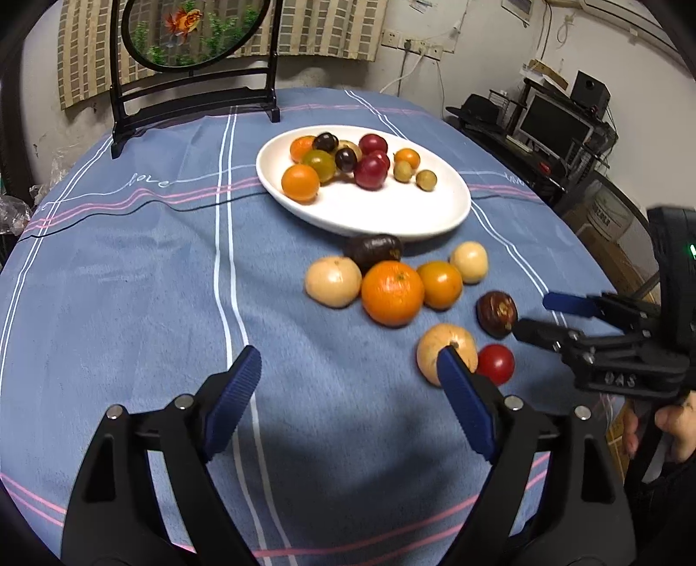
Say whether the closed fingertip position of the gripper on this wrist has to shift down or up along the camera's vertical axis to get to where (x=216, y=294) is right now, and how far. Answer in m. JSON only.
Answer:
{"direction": "up", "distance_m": 0.021}

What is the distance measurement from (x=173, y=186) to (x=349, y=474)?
13.79 inches

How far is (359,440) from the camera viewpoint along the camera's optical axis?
136 mm

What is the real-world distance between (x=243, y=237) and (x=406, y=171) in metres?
0.212

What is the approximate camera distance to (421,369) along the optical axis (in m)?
0.164

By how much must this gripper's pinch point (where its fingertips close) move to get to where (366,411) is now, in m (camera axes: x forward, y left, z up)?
(0.019, -0.012, -0.048)

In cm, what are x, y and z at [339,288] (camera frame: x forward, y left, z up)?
(18.6, 0.5, -0.9)

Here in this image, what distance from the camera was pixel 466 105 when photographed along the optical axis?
1.054 metres

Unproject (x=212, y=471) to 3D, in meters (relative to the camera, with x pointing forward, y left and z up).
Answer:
(0.106, 0.075, -0.110)

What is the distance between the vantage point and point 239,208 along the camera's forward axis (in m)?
0.256

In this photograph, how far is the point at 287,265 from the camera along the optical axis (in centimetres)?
21.9

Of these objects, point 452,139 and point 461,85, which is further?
point 461,85

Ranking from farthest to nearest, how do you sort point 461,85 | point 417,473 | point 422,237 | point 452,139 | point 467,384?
point 461,85 > point 452,139 > point 422,237 > point 417,473 > point 467,384

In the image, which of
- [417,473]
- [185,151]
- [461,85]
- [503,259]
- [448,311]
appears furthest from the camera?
[461,85]

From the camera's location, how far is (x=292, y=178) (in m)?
0.242

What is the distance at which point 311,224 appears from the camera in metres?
0.252

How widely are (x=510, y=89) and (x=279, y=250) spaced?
71.08 inches

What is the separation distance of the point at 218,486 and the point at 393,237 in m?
0.209

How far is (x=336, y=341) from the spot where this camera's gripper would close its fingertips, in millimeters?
50

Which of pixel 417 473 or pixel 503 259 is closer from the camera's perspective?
pixel 417 473

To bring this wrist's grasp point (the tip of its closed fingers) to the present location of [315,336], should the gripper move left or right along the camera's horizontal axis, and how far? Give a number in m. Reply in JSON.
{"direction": "left", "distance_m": 0.021}

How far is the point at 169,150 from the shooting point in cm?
32.6

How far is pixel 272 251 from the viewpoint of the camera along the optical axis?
22.7 centimetres

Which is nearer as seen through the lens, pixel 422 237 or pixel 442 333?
pixel 442 333

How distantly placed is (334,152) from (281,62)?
0.977m

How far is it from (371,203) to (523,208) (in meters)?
0.265

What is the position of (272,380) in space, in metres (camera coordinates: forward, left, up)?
(0.155, 0.047, -0.065)
